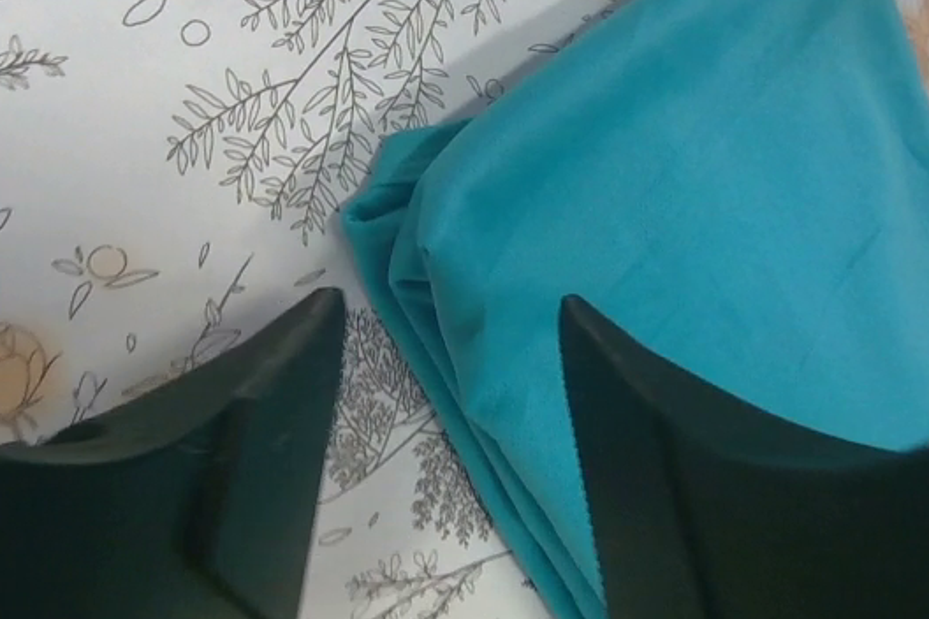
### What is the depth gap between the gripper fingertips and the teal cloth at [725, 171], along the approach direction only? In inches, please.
~2.9 in

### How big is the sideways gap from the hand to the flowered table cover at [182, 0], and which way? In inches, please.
Left 2.4 in

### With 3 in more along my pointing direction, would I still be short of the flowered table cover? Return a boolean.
False

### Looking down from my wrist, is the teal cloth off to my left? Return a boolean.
False

